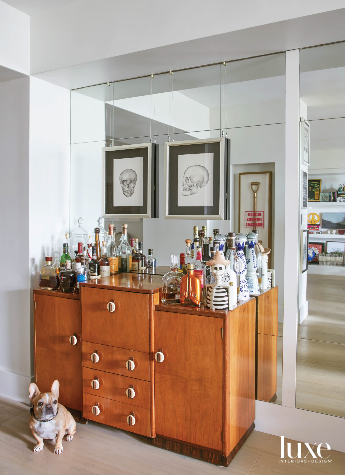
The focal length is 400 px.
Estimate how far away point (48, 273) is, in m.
2.633
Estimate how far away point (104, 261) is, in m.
2.619
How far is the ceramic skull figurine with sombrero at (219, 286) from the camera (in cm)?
202.0
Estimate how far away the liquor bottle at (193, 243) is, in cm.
245.3
